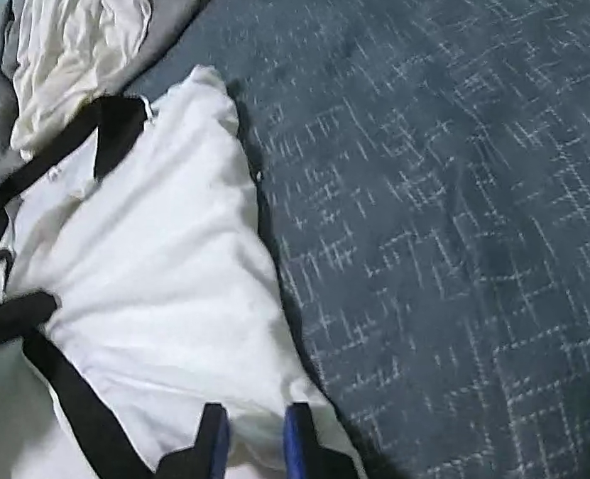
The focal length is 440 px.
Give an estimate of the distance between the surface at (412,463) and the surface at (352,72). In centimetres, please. 17.1 cm.
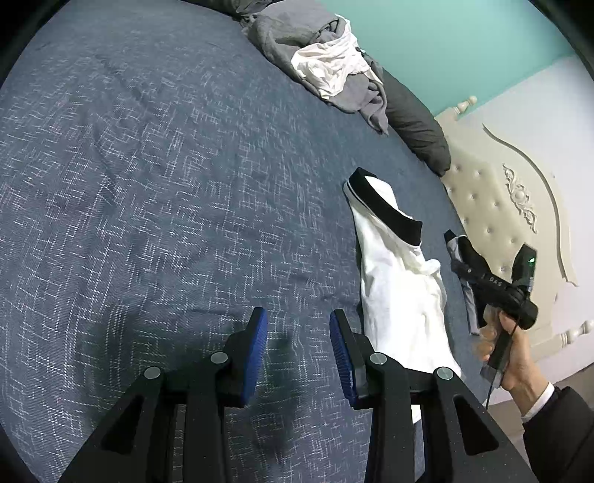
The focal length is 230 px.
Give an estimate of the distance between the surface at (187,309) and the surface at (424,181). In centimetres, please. 93.8 cm.
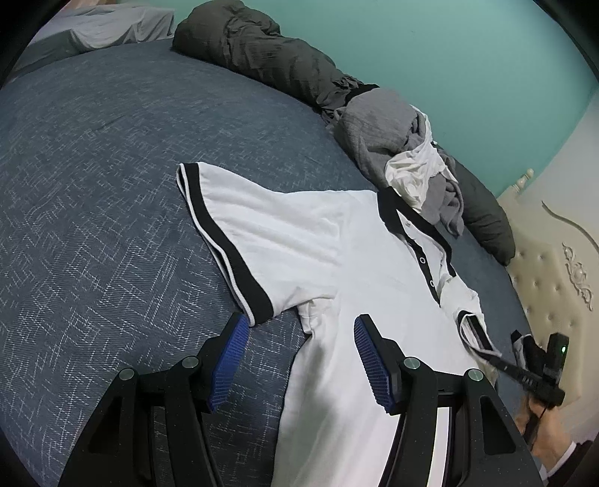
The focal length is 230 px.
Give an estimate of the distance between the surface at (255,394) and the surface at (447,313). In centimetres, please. 32.6 cm.
